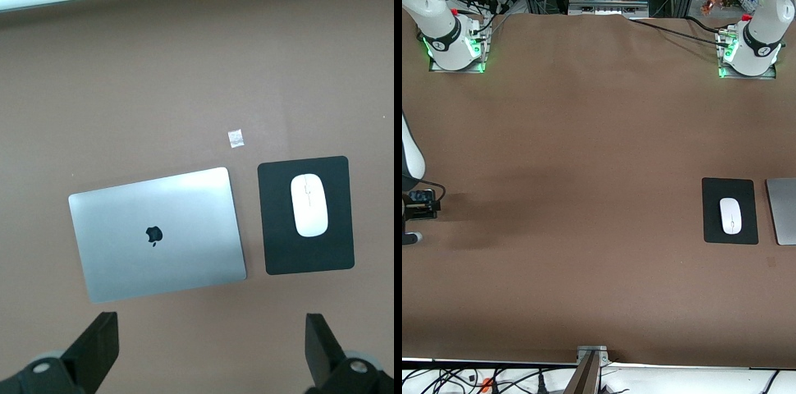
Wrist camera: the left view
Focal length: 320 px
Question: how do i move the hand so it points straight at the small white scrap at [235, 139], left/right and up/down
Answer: Right by 0.6 in / up by 5.4 in.

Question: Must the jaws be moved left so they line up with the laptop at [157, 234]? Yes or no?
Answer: Yes.

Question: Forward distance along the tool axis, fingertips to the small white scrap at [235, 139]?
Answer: Approx. 16.8 in.

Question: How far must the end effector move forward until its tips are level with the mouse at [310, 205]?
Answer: Approx. 16.4 in.

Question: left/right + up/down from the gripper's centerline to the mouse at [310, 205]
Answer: Right by 6.0 in / up by 0.7 in.

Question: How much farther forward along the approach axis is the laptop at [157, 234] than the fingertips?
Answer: Approx. 16.5 in.

